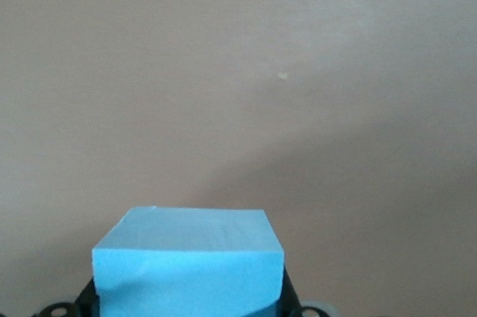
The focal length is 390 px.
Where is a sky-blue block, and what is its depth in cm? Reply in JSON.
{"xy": [187, 278], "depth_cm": 13.0}
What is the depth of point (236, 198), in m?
0.32
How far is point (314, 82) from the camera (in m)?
0.32
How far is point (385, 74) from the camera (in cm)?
33.4
